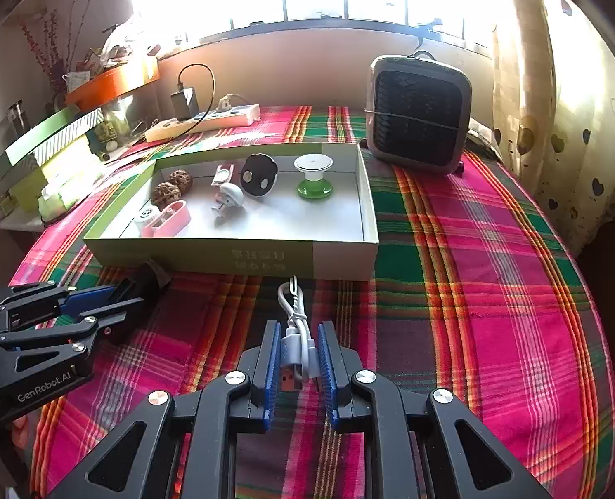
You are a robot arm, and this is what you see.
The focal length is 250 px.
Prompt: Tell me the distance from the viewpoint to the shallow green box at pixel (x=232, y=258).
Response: Approximately 15.5 cm

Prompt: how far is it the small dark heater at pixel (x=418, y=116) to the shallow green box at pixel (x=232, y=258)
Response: Approximately 22.9 cm

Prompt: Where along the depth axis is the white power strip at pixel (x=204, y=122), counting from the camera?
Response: Approximately 41.4 cm

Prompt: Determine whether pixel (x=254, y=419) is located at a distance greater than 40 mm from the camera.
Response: Yes

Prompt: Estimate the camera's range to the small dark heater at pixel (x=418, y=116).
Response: Approximately 22.2 cm

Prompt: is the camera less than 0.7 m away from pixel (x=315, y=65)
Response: Yes

